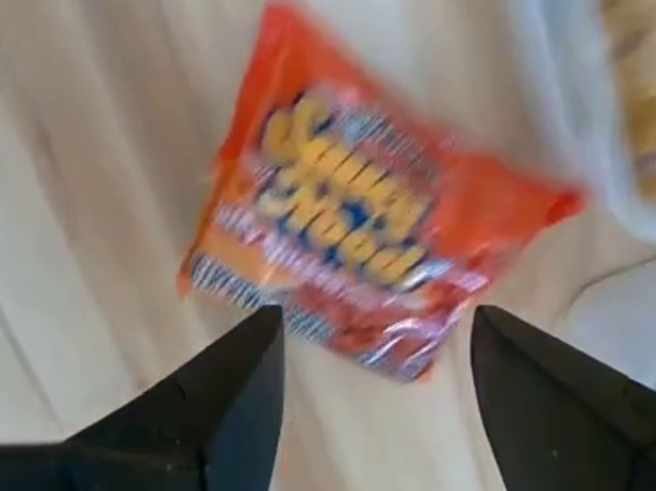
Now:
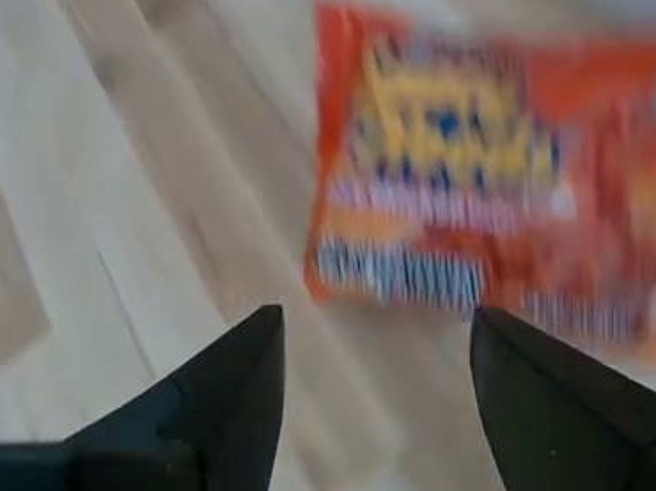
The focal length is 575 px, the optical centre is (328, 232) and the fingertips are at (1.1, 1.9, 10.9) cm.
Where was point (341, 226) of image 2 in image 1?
[226, 250]
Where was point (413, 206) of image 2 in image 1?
[298, 267]
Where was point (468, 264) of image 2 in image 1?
[326, 320]
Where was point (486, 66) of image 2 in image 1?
[410, 177]
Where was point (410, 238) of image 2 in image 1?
[286, 289]
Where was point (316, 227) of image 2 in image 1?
[200, 240]
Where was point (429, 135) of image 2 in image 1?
[336, 218]
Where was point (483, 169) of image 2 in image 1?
[368, 262]
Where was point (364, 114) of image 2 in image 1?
[283, 174]
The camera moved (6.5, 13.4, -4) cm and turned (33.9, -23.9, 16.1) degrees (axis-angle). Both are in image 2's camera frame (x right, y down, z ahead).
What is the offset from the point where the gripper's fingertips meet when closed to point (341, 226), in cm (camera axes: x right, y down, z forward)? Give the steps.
In image 1: (226, 250)
Lens distortion: small
With the camera's turn undone = (226, 250) rotated by (-33.9, 23.9, -16.1) degrees = (550, 649)
Parallax in y = 649 - 226 = 423 px
Pixels from centre = 649 - 232 = 417 px
Depth = (focal length · move down - pixels from centre · move ahead) / parallax = (575 · 13.4 - 417 · (-4)) / 423 = (7705 - (-1668)) / 423 = 9373 / 423 = 22.2 cm
Right of the camera = (x - centre x) · depth / focal length = (341 - 328) · 22.2 / 575 = 0.5 cm
Down from the camera = (y - centre y) · depth / focal length = (226 - 232) · 22.2 / 575 = -0.2 cm
Offset = (right, down, depth) - fingertips = (0.5, -0.2, 22.2) - (1.1, 1.9, 10.9) = (-0.6, -2.1, 11.3) cm
If I closed now, would that point be between the fingertips? no
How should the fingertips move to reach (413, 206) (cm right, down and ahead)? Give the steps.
In image 1: (298, 267)
Lens distortion: small
With the camera's turn undone = (298, 267) rotated by (-33.9, 23.9, -16.1) degrees = (657, 662)
Parallax in y = 662 - 206 = 456 px
Pixels from centre = 662 - 232 = 430 px
Depth = (focal length · move down - pixels from centre · move ahead) / parallax = (575 · 13.4 - 430 · (-4)) / 456 = (7705 - (-1720)) / 456 = 9425 / 456 = 20.7 cm
Right of the camera = (x - centre x) · depth / focal length = (413 - 328) · 20.7 / 575 = 3.1 cm
Down from the camera = (y - centre y) · depth / focal length = (206 - 232) · 20.7 / 575 = -0.9 cm
Offset = (right, down, depth) - fingertips = (3.1, -0.9, 20.7) - (1.1, 1.9, 10.9) = (2.0, -2.8, 9.8) cm
If I closed now, would that point be between the fingertips? no
